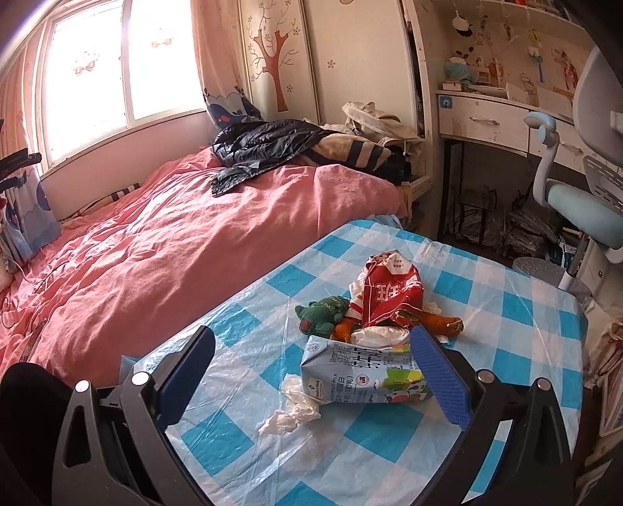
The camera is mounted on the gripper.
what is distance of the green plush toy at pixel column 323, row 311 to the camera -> about 271 millimeters
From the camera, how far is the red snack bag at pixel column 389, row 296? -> about 295 millimeters
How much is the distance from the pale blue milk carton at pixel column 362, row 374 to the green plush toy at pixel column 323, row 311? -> about 101 millimeters
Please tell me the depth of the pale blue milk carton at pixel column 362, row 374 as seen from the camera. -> about 182 millimeters
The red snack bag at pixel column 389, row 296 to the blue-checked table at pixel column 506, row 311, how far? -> about 180 millimeters
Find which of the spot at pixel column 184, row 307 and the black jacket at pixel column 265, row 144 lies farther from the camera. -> the black jacket at pixel column 265, row 144
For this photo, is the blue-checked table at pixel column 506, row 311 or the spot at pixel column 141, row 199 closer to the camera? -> the blue-checked table at pixel column 506, row 311
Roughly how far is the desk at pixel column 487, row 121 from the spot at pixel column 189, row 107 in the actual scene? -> about 1749 millimeters
